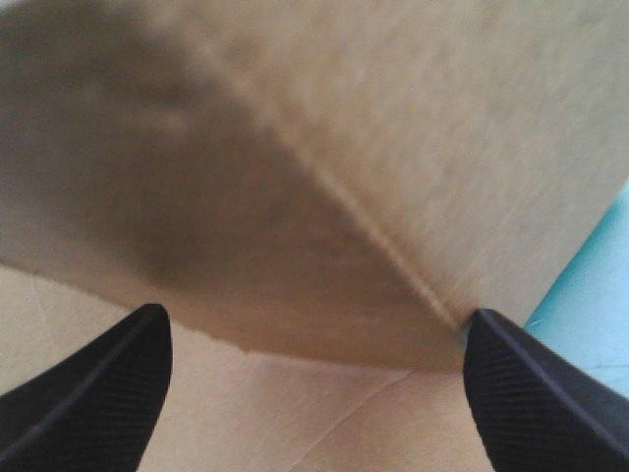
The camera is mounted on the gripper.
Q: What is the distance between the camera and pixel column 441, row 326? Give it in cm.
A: 12.5 cm
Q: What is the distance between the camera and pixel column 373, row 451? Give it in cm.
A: 19.3 cm
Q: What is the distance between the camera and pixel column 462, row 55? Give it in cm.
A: 8.2 cm
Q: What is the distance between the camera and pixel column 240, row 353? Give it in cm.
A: 23.3 cm
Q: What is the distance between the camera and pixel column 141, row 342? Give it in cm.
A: 10.2 cm
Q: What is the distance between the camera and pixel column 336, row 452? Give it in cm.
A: 19.8 cm
